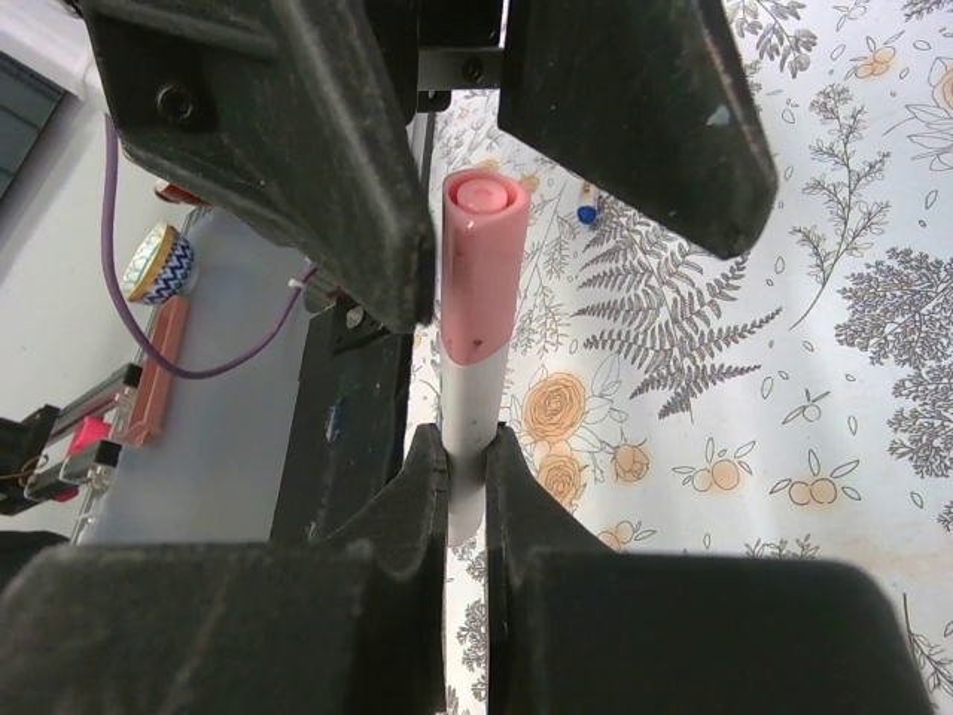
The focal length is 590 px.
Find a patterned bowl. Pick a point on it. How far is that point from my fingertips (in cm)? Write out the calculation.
Where the fingertips would meet: pixel (471, 439), depth ≈ 14.9 cm
Patterned bowl: pixel (160, 268), depth ≈ 74.1 cm
Forward = object depth - fingertip depth = 74.1 - 14.9 = 59.2 cm
Right of the fingertips ≈ -40.3 cm
Down from the fingertips ≈ -14.1 cm
Total distance = √(forward² + right² + down²) = √(59.2² + (-40.3)² + (-14.1)²) = 73.0 cm
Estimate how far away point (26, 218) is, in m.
1.973
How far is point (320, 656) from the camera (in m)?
0.032
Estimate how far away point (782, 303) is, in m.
0.257
